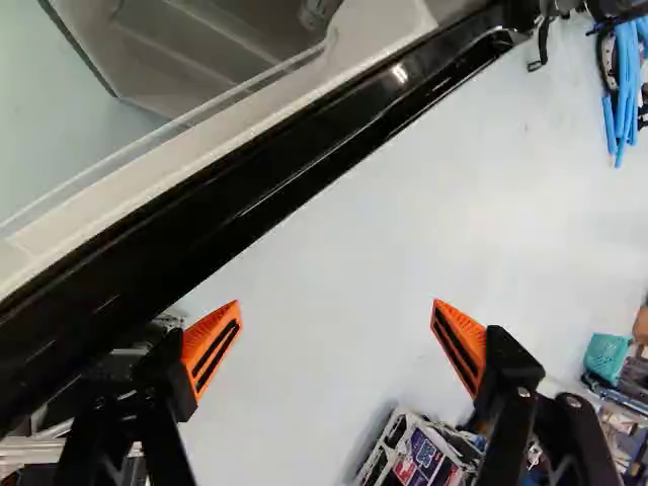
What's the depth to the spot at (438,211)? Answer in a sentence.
The depth at the spot at (438,211) is 4.3 feet.
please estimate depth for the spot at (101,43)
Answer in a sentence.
The spot at (101,43) lies at roughly 1.5 feet from the camera.
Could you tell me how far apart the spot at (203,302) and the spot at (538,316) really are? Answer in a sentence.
The distance of the spot at (203,302) from the spot at (538,316) is about 8.5 feet.
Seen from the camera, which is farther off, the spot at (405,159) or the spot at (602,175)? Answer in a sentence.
Depth comparison of the spot at (405,159) and the spot at (602,175): the farther is the spot at (602,175).
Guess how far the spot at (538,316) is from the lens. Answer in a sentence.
The spot at (538,316) has a depth from the camera of 6.8 feet.
